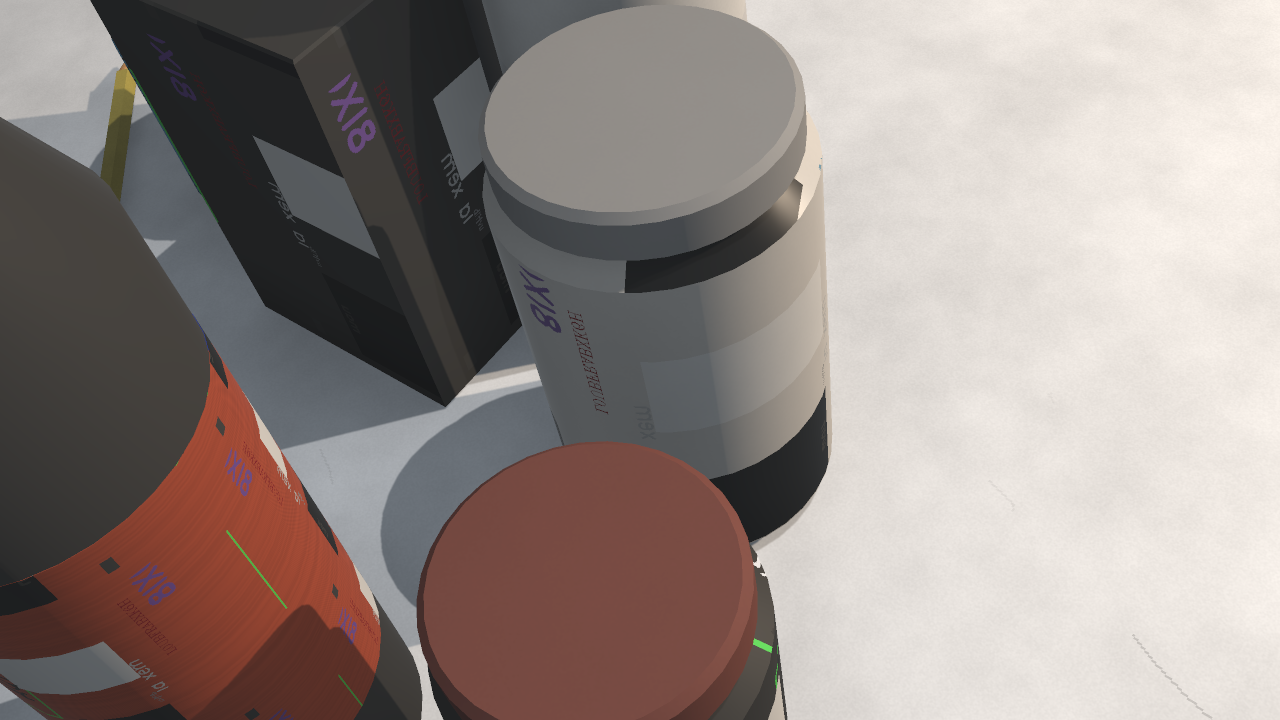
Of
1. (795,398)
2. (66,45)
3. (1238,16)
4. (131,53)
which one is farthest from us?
(66,45)

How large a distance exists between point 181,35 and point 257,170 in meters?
0.048

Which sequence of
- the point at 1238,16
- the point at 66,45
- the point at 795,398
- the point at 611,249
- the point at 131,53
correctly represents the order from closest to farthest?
the point at 611,249 → the point at 795,398 → the point at 131,53 → the point at 1238,16 → the point at 66,45

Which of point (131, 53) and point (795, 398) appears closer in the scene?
point (795, 398)

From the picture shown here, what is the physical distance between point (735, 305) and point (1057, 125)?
237 millimetres

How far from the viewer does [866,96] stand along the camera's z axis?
1.612 feet

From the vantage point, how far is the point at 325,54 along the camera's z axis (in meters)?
0.317

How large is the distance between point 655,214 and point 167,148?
1.132 feet

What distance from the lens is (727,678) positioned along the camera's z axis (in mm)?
229

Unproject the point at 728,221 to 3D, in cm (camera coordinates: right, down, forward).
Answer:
(1.9, -3.0, 27.1)

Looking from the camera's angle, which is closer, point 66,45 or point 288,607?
point 288,607

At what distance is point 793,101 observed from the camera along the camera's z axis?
279 mm

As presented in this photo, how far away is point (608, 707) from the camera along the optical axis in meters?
0.222

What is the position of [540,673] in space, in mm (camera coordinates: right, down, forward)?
(-18, 58, 228)

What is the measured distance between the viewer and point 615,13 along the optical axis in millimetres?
309

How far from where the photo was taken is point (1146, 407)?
1.259ft

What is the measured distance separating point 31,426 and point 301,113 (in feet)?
0.488

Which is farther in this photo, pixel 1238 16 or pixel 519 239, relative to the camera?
pixel 1238 16

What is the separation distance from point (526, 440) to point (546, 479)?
0.513 feet

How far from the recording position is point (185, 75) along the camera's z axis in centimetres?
35.6

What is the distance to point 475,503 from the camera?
0.253 meters

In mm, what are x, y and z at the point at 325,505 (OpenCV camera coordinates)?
(-103, 47, 404)
